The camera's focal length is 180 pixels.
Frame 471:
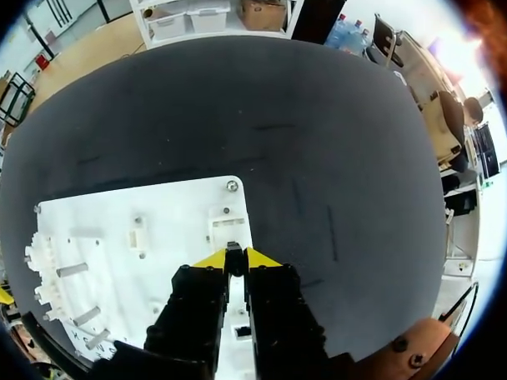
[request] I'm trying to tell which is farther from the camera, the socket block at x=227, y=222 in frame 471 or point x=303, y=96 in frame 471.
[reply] point x=303, y=96 in frame 471
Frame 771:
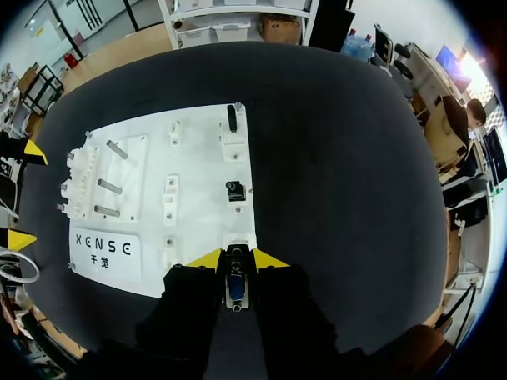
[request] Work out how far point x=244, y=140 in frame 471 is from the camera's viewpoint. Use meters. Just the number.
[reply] 0.158
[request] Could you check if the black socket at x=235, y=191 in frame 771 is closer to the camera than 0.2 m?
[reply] Yep.
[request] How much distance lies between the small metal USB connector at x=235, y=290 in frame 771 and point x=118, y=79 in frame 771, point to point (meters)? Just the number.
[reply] 0.467
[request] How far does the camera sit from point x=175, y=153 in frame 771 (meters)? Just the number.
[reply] 0.205
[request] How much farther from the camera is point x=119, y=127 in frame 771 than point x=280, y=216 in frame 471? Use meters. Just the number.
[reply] 0.067
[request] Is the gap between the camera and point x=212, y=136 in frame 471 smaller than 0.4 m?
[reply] Yep.
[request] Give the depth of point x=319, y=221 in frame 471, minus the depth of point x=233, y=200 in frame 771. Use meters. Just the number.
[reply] -0.025
